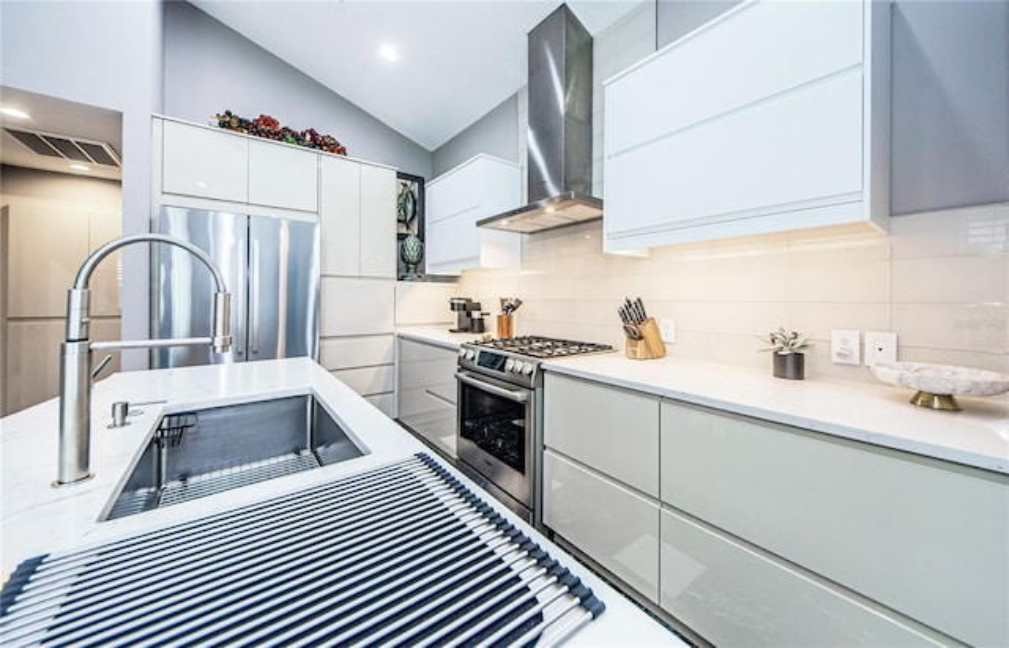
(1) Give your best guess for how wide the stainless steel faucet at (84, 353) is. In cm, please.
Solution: 27.0 centimetres.
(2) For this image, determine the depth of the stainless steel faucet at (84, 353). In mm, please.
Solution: 773 millimetres.
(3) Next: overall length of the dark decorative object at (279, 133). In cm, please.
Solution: 75.1 centimetres.
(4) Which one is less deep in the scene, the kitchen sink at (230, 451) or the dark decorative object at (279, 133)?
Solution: The kitchen sink.
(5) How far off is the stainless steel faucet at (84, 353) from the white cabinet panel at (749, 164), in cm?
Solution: 163.8 centimetres.
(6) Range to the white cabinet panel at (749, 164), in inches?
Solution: 53.4 inches.
